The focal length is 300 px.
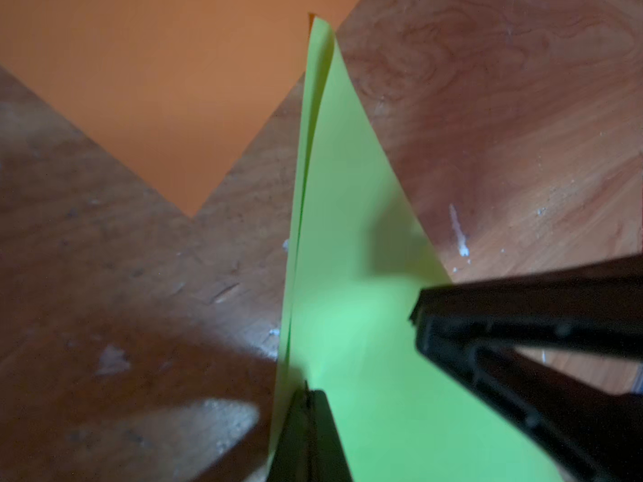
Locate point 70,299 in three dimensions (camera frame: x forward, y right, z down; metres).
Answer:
(0.060, -0.052, 0.011)

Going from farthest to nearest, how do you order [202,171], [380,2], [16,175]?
[380,2] → [202,171] → [16,175]

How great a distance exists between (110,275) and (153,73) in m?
0.044

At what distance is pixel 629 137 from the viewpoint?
1.062ft

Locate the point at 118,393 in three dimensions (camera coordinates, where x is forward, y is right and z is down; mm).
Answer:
(67, -46, 32)

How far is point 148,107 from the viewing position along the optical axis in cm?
6.6

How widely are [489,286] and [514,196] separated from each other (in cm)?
12.1

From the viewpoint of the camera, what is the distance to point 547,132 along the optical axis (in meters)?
0.201

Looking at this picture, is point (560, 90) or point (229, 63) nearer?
point (229, 63)

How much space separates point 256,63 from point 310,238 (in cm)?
4.9

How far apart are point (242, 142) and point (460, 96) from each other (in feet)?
0.357

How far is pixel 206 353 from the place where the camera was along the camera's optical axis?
0.079m

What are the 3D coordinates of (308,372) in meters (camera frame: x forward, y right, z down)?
(0.098, -0.004, 0.039)

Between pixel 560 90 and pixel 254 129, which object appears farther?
pixel 560 90

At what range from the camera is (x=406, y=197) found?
0.122 m

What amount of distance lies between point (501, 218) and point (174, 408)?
0.567 feet

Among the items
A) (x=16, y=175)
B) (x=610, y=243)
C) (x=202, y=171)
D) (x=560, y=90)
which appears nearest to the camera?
(x=16, y=175)

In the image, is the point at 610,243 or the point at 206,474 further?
the point at 610,243

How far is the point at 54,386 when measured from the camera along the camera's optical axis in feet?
0.197

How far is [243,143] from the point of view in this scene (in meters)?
0.080

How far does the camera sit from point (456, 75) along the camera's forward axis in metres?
0.137

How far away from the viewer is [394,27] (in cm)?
11.1

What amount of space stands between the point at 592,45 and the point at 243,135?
30.0 centimetres
